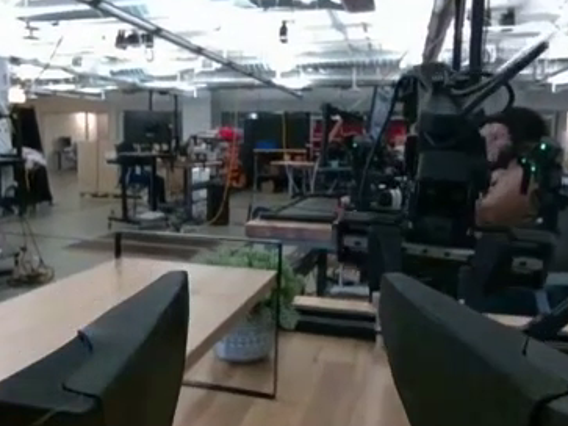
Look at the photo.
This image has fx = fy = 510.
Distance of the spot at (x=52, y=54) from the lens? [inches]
179.6 inches.
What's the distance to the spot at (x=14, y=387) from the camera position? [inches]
2.3 inches.
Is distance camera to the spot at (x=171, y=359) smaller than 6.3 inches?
Yep.
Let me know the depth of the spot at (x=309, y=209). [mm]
2208 millimetres.
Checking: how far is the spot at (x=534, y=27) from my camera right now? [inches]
177.1 inches.
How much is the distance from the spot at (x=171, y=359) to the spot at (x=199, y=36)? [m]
4.883 metres.
